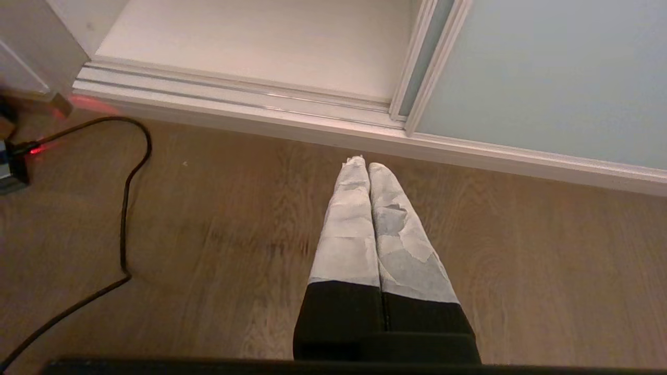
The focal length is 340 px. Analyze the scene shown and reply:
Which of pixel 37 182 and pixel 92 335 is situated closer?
pixel 92 335

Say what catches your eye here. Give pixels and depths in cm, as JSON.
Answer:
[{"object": "floor track", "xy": [234, 96], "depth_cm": 79.8}]

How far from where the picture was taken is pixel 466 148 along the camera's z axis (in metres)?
0.788

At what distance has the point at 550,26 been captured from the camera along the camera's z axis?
0.496 m

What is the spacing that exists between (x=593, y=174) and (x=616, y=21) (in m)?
0.462

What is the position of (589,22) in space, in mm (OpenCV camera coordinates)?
(369, -242, 484)

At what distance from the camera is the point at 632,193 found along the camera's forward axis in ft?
2.866

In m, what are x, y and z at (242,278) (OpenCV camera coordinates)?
(-0.193, 0.185, 0.695)

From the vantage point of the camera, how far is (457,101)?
2.179 feet

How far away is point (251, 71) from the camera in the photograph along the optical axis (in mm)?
825

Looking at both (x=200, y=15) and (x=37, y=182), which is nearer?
(x=37, y=182)

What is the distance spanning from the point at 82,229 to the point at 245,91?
1.526ft

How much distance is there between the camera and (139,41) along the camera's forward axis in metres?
0.837

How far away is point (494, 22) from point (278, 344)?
0.669 metres

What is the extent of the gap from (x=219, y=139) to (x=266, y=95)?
159 mm

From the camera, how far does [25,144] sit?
0.749 metres

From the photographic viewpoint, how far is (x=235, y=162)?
80.4cm

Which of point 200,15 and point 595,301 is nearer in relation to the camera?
point 595,301
